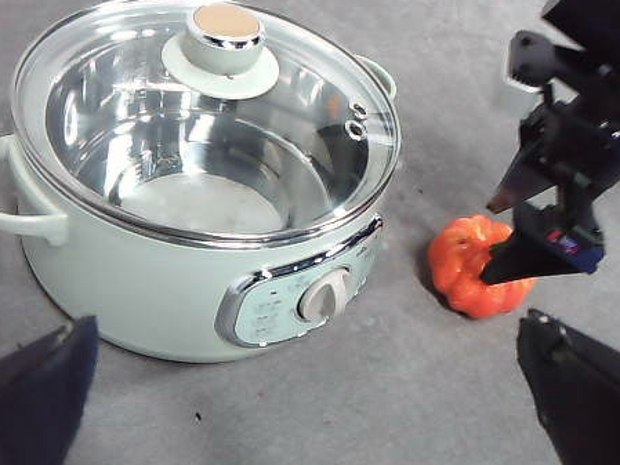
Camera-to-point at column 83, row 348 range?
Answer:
12.3 cm.
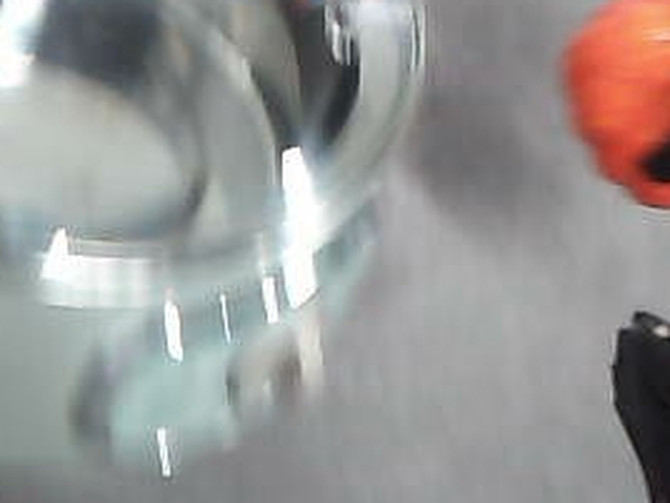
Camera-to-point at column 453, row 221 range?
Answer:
53.6 cm.
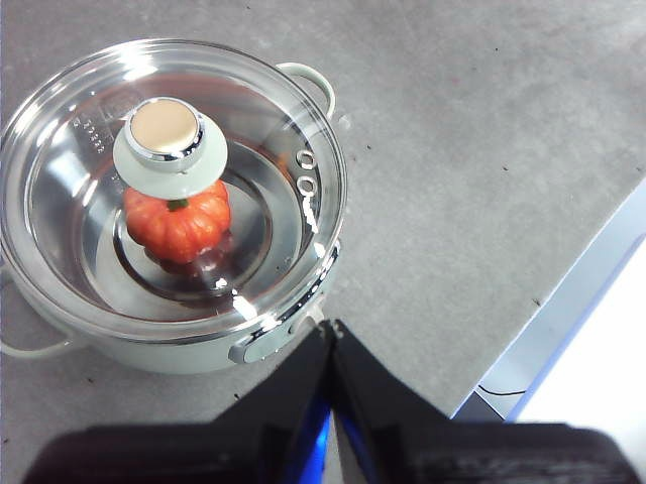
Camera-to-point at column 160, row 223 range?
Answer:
35.1 cm.
